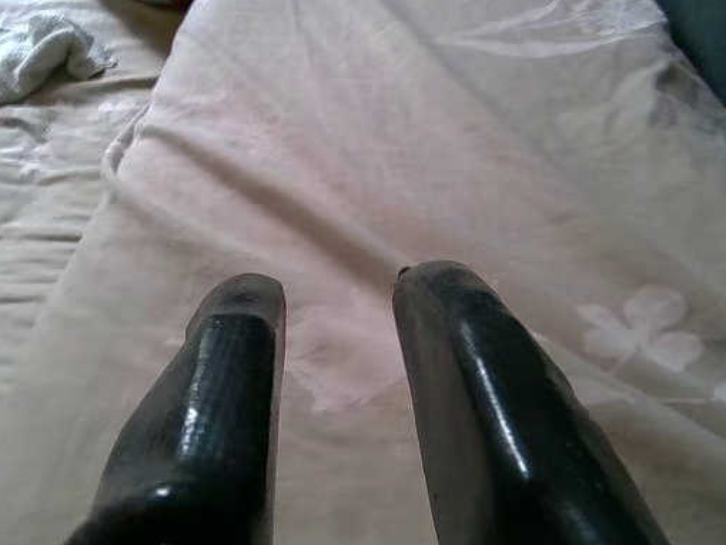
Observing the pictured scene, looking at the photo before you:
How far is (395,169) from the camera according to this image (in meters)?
0.28

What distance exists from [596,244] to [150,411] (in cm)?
23.6

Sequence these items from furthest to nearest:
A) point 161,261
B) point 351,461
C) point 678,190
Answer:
point 678,190, point 161,261, point 351,461

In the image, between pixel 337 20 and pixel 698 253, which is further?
pixel 337 20

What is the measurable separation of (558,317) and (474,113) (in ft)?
0.41

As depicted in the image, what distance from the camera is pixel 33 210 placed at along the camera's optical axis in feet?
1.46

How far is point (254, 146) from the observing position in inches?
11.69

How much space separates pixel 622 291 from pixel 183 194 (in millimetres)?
204

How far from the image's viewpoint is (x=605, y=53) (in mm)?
356

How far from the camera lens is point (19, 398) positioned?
0.680 ft

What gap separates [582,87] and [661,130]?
1.88 inches

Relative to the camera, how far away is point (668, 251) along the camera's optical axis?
0.852ft

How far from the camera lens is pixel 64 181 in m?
0.47

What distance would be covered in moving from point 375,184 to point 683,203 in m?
0.15

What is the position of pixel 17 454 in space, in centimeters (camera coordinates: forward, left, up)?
(19.3, 12.0, -6.3)

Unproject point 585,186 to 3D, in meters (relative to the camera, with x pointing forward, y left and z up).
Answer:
(0.284, -0.107, 0.042)

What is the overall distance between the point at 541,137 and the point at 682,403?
14.9 centimetres

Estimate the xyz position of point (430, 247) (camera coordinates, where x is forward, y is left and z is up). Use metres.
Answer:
(0.246, -0.028, 0.011)

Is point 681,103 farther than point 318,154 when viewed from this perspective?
Yes

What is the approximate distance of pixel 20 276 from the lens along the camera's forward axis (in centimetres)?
39.9

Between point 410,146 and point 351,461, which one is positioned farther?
point 410,146

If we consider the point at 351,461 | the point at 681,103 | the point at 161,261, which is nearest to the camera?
the point at 351,461

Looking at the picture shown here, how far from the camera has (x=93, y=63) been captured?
1.852ft
